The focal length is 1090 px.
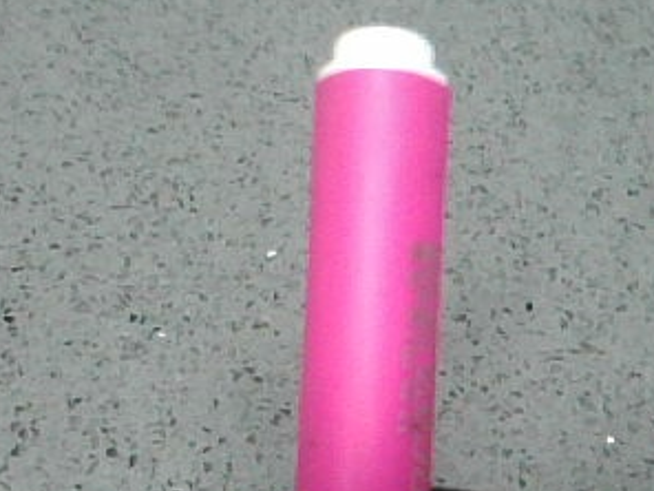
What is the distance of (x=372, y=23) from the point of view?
33.5 cm

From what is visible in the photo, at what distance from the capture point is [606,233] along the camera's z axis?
28.2 cm

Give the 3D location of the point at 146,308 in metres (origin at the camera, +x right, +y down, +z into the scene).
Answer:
(-0.044, 0.015, 0.267)

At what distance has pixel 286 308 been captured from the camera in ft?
0.88

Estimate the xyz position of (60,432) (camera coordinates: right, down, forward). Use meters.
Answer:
(-0.060, 0.042, 0.246)

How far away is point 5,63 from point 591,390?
0.19 metres

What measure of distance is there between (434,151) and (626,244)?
181mm

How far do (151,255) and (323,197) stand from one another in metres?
0.17

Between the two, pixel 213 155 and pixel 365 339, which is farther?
pixel 213 155

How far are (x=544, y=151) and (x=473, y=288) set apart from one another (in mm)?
53

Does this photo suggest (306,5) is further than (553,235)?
Yes

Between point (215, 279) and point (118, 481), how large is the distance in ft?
0.19

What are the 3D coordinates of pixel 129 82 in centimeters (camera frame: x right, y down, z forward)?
(-5.7, -4.6, 31.8)

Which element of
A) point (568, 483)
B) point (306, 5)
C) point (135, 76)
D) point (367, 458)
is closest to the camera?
point (367, 458)

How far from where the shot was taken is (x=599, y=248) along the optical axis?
0.912 feet

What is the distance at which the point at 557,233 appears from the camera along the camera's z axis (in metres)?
0.28

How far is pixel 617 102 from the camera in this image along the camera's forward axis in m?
0.31

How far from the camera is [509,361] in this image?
256 millimetres

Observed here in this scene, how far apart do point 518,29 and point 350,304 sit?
244 mm

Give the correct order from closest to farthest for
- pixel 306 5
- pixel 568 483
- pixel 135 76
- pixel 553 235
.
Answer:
pixel 568 483, pixel 553 235, pixel 135 76, pixel 306 5

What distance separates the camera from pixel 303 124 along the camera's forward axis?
0.31 metres

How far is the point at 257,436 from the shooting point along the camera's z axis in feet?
0.80

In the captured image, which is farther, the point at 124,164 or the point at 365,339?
the point at 124,164
